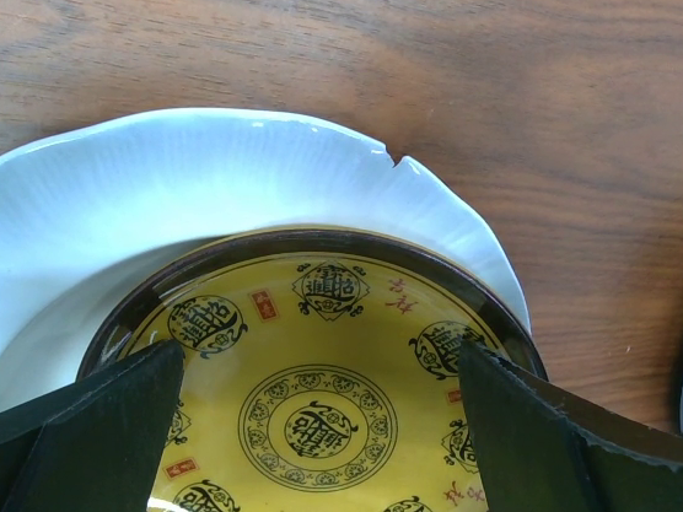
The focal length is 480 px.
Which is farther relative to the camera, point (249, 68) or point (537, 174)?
point (537, 174)

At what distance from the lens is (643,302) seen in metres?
0.24

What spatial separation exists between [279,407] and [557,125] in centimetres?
14.9

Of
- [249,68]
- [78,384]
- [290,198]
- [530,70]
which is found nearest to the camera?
[78,384]

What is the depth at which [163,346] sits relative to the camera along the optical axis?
0.13 meters

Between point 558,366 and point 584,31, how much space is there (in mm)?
151

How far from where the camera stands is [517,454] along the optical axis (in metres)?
0.10

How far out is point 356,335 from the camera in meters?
0.15

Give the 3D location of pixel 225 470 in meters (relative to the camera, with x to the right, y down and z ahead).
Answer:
(-0.040, 0.073, 0.161)

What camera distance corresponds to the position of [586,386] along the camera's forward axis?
0.25 m

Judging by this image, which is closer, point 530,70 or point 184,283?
point 184,283

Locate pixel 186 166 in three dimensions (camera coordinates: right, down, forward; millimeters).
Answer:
(-36, -21, 113)

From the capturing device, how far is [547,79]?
7.06 inches

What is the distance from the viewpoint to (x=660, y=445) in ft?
0.23

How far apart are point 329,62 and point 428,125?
41 millimetres

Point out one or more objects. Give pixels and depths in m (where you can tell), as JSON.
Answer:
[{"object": "notch", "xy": [396, 163]}, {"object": "larger white scalloped ceramic plate", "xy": [192, 183], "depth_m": 0.116}]

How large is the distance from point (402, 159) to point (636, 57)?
108 millimetres

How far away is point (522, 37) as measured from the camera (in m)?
0.17
